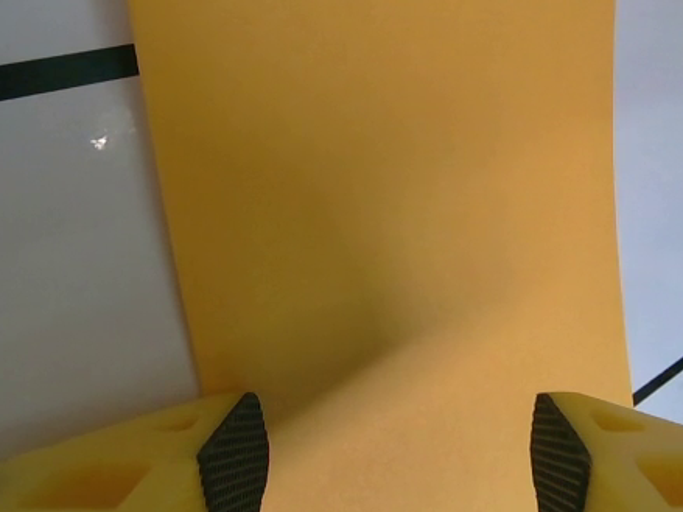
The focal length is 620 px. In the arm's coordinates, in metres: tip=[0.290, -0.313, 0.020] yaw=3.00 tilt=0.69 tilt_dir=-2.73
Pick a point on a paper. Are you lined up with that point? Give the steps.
Paper: pixel (374, 2)
Spot straight below the gripper: (351, 391)
Error right in the image ≈ 0.004 m
Error up in the image ≈ 0.064 m
Image right, in the arm's axes = (cos(yaw), sin(yaw)) = (cos(3.00), sin(3.00)) = (-0.990, 0.141)
Image up, in the arm's axes = (-sin(yaw), cos(yaw)) = (-0.141, -0.990)
Move = error right × image right + error up × image up = 0.004 × (-0.990, 0.141) + 0.064 × (-0.141, -0.990) = (-0.013, -0.063) m
Goal = tip + move = (0.290, -0.313) + (-0.013, -0.063) = (0.277, -0.376) m
Length of the move = √((-0.013)² + (-0.063)²) = 0.064 m
Lined up (within 0.02 m)? 0.064 ≥ 0.02, so no
